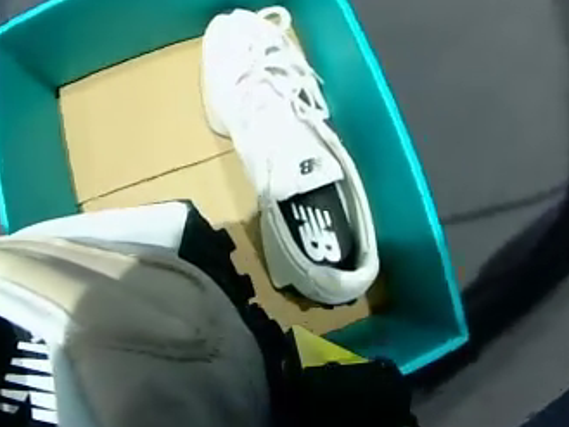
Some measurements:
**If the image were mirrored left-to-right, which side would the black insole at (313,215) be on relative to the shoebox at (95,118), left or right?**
left

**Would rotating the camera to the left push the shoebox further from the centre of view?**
no

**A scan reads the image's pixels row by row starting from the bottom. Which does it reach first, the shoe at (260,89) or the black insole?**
the black insole

